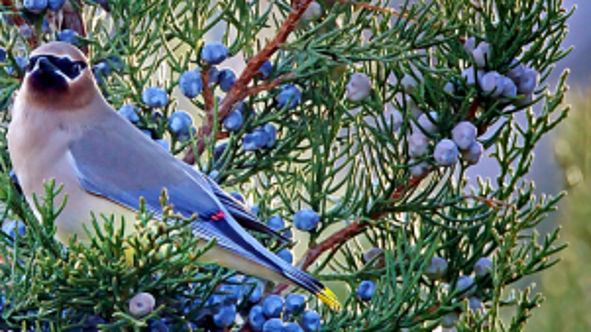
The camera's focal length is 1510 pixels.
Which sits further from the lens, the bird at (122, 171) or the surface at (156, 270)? The bird at (122, 171)
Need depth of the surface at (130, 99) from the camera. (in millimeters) 573 mm
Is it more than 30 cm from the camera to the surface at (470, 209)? Yes
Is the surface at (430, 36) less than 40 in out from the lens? Yes
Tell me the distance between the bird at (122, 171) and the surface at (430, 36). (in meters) 0.13 m
